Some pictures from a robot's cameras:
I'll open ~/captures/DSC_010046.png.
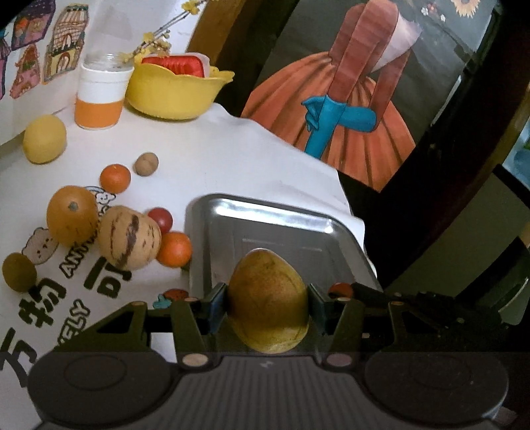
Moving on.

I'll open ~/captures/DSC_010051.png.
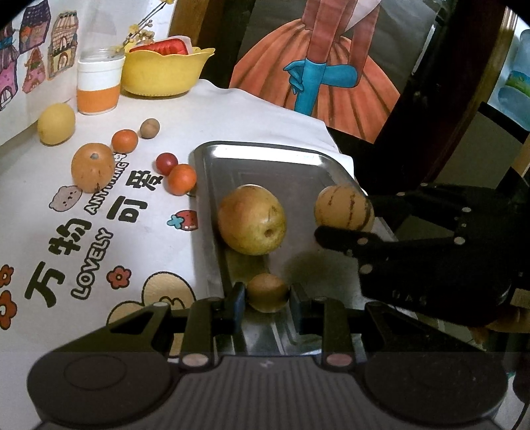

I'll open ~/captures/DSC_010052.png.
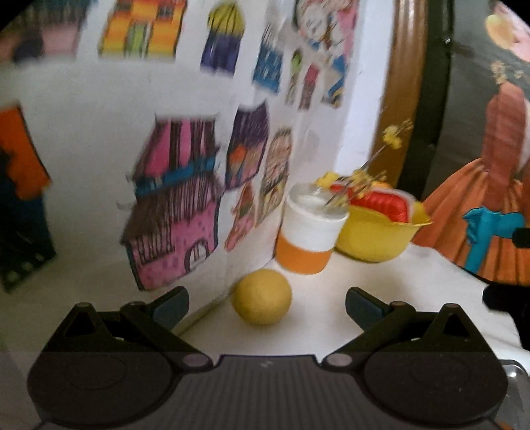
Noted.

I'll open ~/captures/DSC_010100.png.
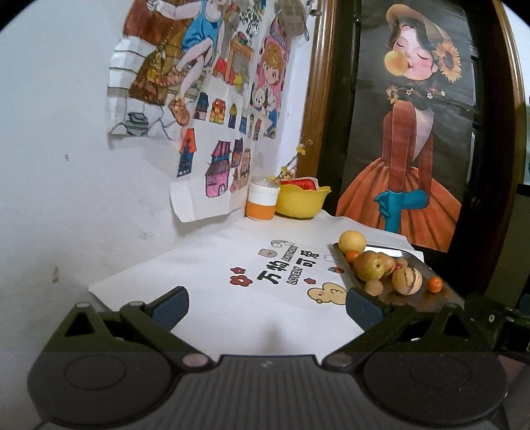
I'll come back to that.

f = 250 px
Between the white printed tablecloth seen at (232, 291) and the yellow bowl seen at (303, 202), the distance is forty-five centimetres.
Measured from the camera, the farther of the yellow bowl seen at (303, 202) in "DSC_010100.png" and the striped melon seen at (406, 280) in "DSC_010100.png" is the yellow bowl.
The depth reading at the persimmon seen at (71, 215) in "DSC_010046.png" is fourteen centimetres.
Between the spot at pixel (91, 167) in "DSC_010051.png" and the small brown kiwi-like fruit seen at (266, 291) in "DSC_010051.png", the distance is eighteen centimetres.
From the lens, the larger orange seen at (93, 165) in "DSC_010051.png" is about seventeen centimetres away.
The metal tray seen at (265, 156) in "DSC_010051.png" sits thirty-two centimetres from the camera.
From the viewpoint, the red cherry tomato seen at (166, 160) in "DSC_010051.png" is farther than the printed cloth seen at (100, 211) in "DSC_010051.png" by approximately five centimetres.
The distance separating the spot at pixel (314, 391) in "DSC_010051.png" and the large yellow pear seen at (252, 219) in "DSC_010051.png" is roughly thirteen centimetres.
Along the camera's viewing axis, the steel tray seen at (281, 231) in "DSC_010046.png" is twenty-nine centimetres out.
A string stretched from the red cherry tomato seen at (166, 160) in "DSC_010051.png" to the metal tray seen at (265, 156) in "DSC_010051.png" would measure fourteen centimetres.
